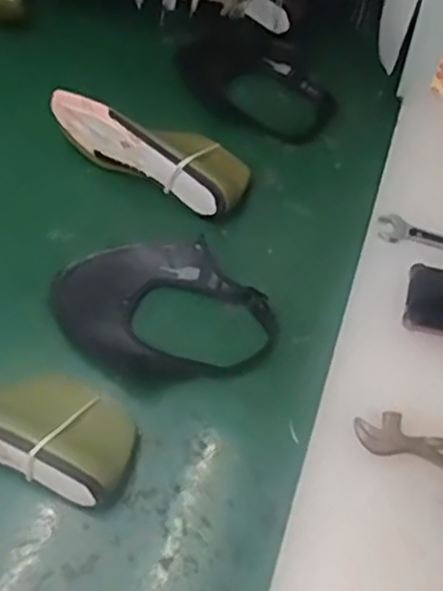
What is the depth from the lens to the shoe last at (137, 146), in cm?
83.2
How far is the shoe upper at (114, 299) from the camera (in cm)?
74.4
